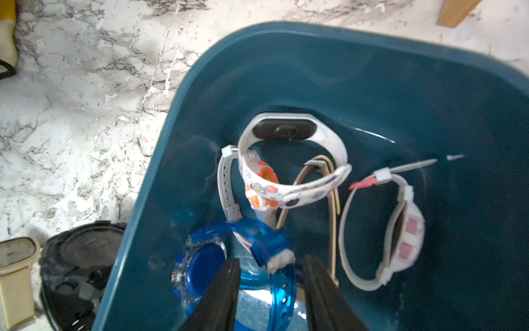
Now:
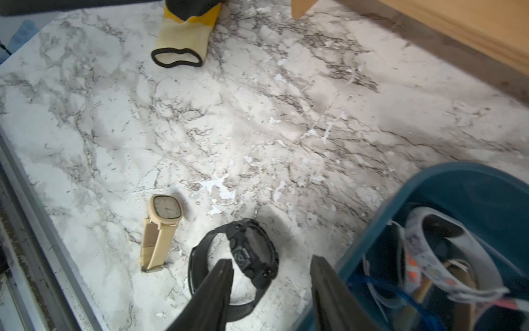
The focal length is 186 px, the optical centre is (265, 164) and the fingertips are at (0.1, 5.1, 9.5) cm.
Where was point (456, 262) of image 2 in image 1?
[315, 161]
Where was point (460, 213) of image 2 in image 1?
[317, 104]
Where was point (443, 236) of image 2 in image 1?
[302, 138]
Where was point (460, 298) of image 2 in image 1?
[290, 202]
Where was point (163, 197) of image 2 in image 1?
[6, 243]
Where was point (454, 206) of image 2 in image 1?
[303, 99]
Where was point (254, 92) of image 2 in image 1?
[80, 74]
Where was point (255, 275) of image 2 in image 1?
[76, 287]
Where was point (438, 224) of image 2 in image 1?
[281, 128]
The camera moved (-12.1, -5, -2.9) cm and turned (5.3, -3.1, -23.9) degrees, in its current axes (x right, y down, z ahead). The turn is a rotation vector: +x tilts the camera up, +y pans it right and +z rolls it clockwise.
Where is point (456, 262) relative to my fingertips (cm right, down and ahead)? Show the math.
In image 1: (315, 161)
Lens distortion: small
Corrected for the turn = (315, 161) rotated by (-5.3, 3.1, 23.9) degrees = (319, 201)
Parallax in x = 319 - 456 = -137 px
Pixels from centre = 319 - 265 = 54 px
Depth = (focal length * move right - pixels from centre * move ahead) / parallax = (186 * (-12.1) - 54 * (-2.9)) / (-137) = (-2250.6 - (-156.6)) / (-137) = -2094 / (-137) = 15.3 cm
Right of the camera ≈ 15.8 cm
Down from the camera ≈ 7.6 cm
Offset = (right, down, depth) - fingertips = (15.8, 7.6, 15.3) - (0.1, 5.1, 9.5) = (15.7, 2.5, 5.8) cm
If I closed now, would that point be between the fingertips? no
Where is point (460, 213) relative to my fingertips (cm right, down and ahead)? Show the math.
In image 1: (317, 104)
Lens distortion: small
Corrected for the turn = (317, 104) rotated by (-5.3, 3.1, 23.9) degrees = (343, 149)
Parallax in x = 343 - 460 = -117 px
Pixels from centre = 343 - 265 = 78 px
Depth = (focal length * move right - pixels from centre * move ahead) / parallax = (186 * (-12.1) - 78 * (-2.9)) / (-117) = (-2250.6 - (-226.2)) / (-117) = -2024.4 / (-117) = 17.3 cm
Right of the camera ≈ 18.3 cm
Down from the camera ≈ 4.3 cm
Offset = (right, down, depth) - fingertips = (18.3, 4.3, 17.3) - (0.1, 5.1, 9.5) = (18.2, -0.8, 7.8) cm
If I closed now, would that point be between the fingertips? no
